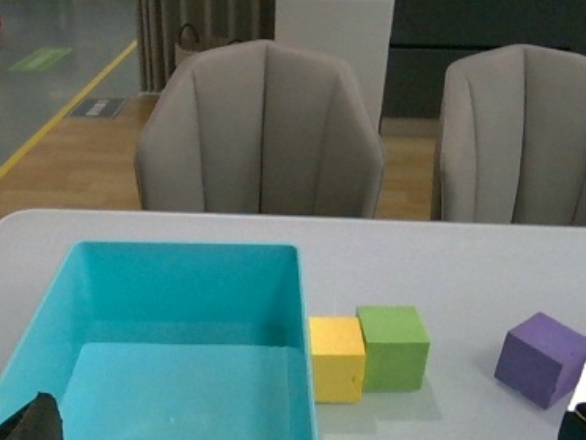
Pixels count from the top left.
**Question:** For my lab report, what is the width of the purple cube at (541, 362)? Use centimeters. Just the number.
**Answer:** 7.5

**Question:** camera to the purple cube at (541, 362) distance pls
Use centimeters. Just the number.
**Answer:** 57.1

